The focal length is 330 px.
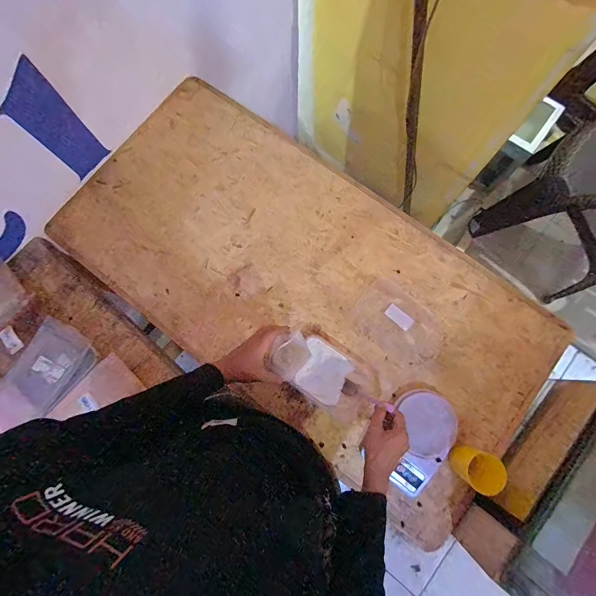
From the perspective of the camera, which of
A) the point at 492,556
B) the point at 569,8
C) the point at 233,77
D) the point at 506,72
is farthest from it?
the point at 233,77

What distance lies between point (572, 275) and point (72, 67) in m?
1.70

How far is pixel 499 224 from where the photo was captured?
4.308 feet

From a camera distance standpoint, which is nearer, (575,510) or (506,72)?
(575,510)

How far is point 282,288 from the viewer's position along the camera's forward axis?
78.2cm

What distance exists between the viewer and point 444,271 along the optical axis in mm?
785

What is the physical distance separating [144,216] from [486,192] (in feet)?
4.60

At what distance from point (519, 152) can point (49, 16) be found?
1520mm

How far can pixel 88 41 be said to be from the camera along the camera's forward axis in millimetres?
627

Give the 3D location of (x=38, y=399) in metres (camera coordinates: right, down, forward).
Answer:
(-0.555, 0.217, 0.708)

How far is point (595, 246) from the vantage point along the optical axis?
122.5 centimetres

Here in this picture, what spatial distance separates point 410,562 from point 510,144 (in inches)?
67.99

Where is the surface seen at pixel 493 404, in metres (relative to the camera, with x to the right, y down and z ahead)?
(0.424, 0.231, 0.718)

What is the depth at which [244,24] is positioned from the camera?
87.2 centimetres

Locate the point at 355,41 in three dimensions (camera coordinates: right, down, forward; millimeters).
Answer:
(170, -762, 984)

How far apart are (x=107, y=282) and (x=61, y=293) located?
4.01 inches

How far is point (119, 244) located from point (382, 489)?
792mm

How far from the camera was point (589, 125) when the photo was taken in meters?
1.21

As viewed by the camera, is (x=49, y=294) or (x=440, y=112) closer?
(x=49, y=294)

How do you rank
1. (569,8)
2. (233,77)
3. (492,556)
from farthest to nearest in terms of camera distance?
(233,77) > (569,8) > (492,556)

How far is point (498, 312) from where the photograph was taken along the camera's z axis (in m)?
0.75

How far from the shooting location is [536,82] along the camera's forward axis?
2.528 feet

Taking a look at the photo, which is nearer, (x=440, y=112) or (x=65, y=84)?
(x=65, y=84)
